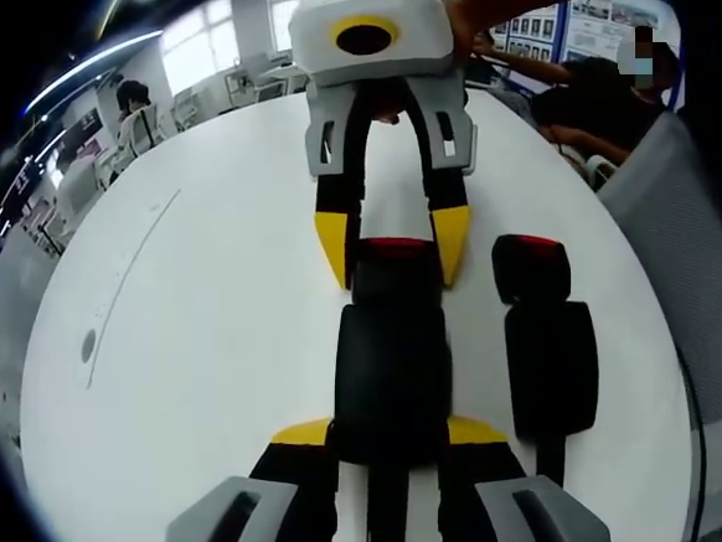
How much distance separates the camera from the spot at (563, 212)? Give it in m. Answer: ~0.200 meters
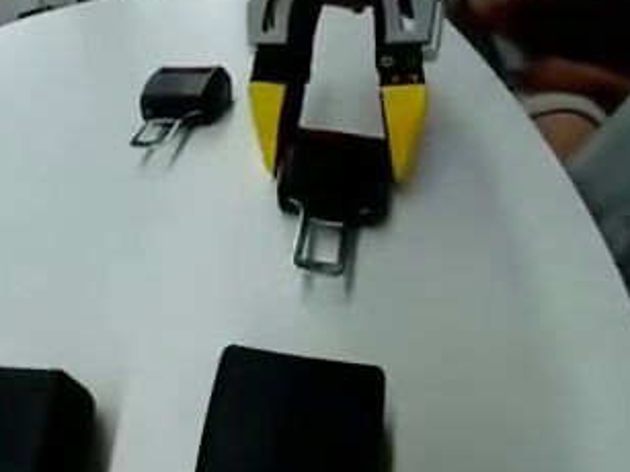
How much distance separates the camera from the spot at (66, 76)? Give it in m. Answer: ~0.330 meters
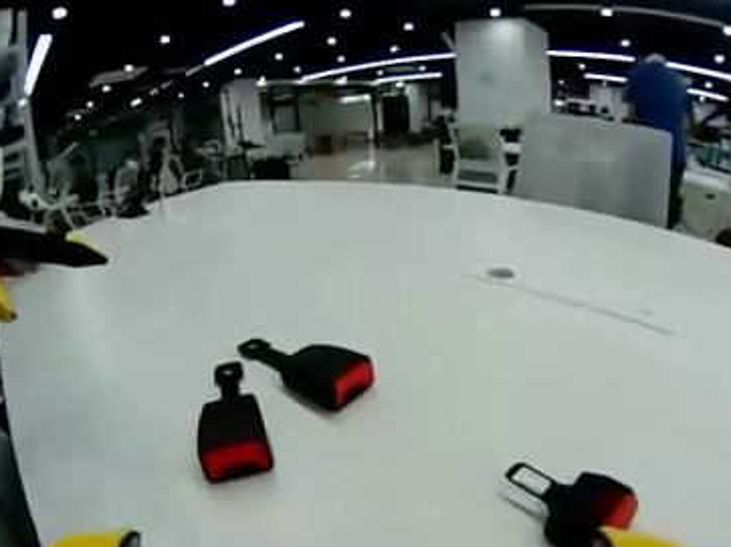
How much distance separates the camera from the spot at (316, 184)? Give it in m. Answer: ~1.477 meters
